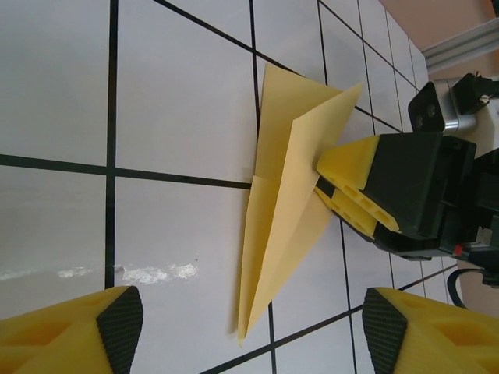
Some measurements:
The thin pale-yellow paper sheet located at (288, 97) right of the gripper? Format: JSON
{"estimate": true}

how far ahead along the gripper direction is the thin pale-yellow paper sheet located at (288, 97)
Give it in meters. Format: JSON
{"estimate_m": 0.180}

